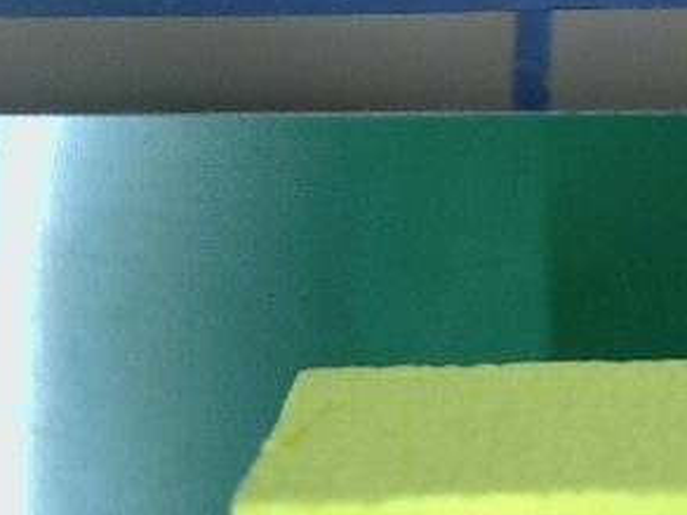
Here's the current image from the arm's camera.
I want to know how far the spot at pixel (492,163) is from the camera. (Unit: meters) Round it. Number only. 0.22
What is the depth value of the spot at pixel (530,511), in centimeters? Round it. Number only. 11
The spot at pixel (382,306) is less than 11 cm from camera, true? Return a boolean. False
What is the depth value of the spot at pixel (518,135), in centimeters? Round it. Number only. 22
